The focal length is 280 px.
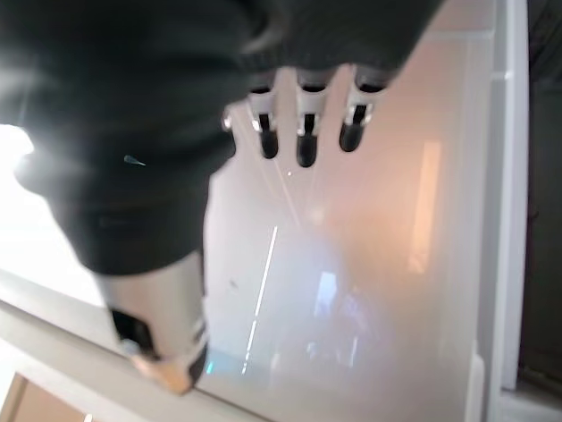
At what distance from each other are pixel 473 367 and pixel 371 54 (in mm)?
260

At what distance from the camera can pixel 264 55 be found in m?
0.063

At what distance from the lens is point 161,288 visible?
0.069 metres

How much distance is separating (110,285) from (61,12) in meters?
0.054

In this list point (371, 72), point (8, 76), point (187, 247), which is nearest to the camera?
point (8, 76)

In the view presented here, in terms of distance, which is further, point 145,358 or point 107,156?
point 145,358

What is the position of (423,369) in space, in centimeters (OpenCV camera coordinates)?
(11.6, 13.1, 23.2)

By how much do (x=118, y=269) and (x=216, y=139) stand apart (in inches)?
1.49

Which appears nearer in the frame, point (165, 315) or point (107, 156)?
point (107, 156)

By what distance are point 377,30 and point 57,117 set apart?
0.067 m

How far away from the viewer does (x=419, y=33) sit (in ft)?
0.231

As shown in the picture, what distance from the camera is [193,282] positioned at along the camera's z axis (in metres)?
0.077

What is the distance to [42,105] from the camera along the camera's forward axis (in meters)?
0.046

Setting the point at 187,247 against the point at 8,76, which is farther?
the point at 187,247

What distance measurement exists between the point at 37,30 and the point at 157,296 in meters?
0.057

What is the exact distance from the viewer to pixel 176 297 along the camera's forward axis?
7.3 cm

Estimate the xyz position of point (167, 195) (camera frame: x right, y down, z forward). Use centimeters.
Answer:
(-2.5, -0.3, 6.0)

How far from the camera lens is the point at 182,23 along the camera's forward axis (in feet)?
0.152

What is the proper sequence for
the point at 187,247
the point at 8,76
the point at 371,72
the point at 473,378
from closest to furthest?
the point at 8,76 < the point at 187,247 < the point at 371,72 < the point at 473,378

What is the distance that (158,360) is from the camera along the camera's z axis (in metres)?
0.079

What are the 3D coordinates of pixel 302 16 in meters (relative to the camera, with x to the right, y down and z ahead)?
(0.004, -0.039, 0.059)

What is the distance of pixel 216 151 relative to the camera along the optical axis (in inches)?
2.52
